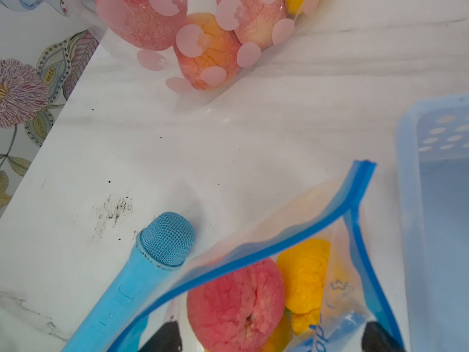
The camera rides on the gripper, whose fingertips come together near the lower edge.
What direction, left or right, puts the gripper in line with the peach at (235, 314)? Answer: Left.
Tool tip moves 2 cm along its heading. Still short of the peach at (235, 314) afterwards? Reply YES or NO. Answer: YES
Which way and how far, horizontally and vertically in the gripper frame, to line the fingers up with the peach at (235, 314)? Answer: 2.0 cm to the left and 3.2 cm down.
